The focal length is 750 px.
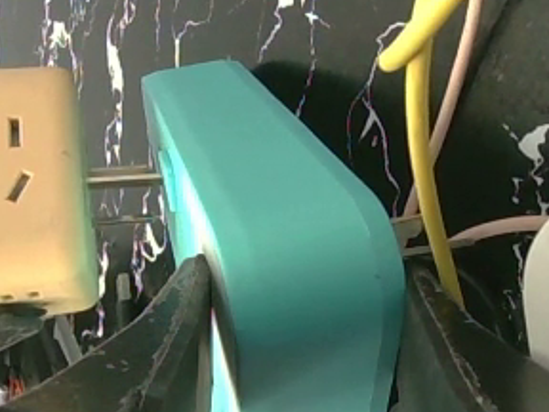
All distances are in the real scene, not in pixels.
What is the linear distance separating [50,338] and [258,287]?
15.26 inches

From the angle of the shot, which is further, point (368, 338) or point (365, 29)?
point (365, 29)

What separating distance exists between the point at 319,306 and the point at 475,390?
0.138 ft

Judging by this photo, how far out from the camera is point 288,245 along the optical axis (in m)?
0.123

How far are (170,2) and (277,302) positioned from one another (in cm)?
19.1

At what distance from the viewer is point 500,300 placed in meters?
0.161

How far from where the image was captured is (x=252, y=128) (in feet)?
0.536

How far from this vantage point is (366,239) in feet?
0.405

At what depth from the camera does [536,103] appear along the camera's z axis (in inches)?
5.74

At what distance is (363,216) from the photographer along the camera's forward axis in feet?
0.414

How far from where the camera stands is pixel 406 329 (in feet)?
0.394

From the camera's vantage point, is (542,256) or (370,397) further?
(370,397)

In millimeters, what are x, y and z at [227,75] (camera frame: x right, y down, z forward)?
(-12, -35, 199)

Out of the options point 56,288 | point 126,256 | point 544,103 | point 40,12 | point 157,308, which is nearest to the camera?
point 157,308

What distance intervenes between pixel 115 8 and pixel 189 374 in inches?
10.23

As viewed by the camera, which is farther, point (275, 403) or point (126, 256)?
point (126, 256)

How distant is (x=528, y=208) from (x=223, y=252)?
6.7cm

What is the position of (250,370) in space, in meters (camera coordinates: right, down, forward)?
(-0.004, 0.027, 0.126)

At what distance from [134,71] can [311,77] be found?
13.1cm

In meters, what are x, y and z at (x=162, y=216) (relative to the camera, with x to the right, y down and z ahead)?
(-0.045, 0.004, 0.308)

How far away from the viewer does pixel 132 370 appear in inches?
3.62

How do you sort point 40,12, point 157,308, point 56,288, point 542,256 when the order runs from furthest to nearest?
point 40,12
point 56,288
point 157,308
point 542,256

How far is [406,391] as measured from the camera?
0.395ft
